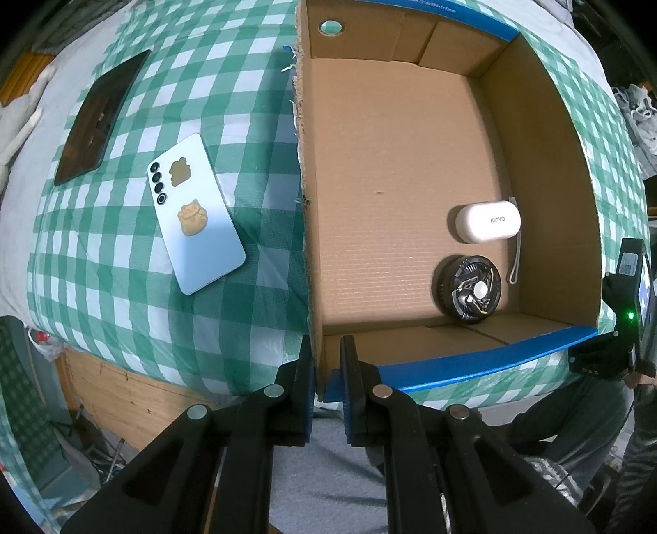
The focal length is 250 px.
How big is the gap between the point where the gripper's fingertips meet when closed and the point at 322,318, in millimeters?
85

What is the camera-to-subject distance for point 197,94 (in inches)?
8.29

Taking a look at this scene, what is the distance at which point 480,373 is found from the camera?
10.9cm

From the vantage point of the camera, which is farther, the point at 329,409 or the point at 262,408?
the point at 329,409

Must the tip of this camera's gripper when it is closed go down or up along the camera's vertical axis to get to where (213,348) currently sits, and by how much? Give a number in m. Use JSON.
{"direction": "down", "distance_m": 0.033}

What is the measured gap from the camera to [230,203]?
0.217 meters

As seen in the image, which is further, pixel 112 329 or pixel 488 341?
pixel 112 329

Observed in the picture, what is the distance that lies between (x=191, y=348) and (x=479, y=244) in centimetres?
30.2

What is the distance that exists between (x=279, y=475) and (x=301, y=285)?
165mm

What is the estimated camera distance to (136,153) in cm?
21.3

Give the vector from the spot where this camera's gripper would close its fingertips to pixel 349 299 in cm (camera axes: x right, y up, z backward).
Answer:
(2.0, 1.5, -8.6)

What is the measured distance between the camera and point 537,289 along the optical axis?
0.627ft

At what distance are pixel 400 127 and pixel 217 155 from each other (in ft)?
0.607

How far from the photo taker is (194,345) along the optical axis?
0.217 metres

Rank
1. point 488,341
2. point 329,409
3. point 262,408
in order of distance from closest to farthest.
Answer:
point 262,408 → point 488,341 → point 329,409

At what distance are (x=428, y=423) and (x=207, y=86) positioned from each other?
1.159 ft

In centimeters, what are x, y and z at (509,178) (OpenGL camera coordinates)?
(20.7, 11.2, -21.4)

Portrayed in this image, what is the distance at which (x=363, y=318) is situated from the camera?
0.710 ft

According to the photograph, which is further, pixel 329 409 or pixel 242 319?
pixel 329 409

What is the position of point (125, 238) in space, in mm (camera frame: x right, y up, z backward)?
(-223, 43, -212)

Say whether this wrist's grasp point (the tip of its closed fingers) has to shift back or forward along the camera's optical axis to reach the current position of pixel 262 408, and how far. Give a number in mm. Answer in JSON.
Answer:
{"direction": "back", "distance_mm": 61}

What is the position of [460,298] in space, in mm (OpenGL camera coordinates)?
(112, -18, -191)

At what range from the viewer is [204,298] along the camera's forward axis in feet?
0.706

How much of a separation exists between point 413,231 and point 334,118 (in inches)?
5.24

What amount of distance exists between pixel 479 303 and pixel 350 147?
0.597ft

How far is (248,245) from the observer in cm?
21.7

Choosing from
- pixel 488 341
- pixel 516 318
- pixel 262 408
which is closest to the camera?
pixel 262 408
